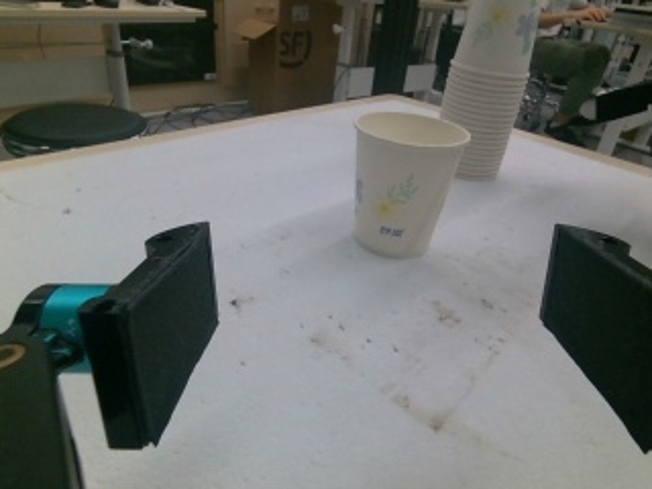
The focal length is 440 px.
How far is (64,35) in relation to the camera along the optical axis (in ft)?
5.928

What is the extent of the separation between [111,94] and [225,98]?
1028 millimetres

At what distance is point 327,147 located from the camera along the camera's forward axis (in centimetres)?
47.0

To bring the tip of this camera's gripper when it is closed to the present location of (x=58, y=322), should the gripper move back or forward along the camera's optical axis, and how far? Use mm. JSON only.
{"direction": "back", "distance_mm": 37}

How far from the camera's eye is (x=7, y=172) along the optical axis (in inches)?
13.95

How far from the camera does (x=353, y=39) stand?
225.4 cm

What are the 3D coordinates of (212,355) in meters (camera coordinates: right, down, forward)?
(-0.053, 0.052, 0.209)

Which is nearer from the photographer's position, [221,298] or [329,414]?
[329,414]

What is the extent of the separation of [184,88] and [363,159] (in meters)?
2.666

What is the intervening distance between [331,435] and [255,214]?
0.188 m

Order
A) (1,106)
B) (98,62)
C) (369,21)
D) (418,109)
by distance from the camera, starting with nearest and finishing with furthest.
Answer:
(418,109)
(1,106)
(98,62)
(369,21)

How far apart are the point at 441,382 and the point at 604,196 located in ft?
1.109

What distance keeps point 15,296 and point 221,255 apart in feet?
0.354

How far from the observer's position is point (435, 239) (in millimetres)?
322

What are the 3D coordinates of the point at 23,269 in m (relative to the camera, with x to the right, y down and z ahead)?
(-0.169, 0.014, 0.251)

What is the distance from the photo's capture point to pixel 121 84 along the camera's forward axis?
1.833 metres

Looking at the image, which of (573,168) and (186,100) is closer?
(573,168)

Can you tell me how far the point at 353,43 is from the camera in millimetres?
2270

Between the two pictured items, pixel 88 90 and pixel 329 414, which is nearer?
pixel 329 414

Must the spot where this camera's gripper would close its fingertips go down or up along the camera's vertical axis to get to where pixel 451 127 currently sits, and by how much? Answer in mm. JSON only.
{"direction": "up", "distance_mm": 85}

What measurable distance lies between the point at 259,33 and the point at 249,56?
0.204 metres

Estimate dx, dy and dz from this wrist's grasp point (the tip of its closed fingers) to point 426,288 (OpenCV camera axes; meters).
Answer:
(0.048, 0.019, 0.155)

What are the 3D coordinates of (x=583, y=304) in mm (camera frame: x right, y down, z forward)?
(54, 13, 90)

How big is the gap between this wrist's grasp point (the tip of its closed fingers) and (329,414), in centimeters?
9.7

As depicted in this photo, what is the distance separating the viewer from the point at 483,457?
174mm

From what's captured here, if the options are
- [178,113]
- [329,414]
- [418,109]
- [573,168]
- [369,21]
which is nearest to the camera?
[329,414]

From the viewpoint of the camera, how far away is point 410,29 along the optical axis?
1501 millimetres
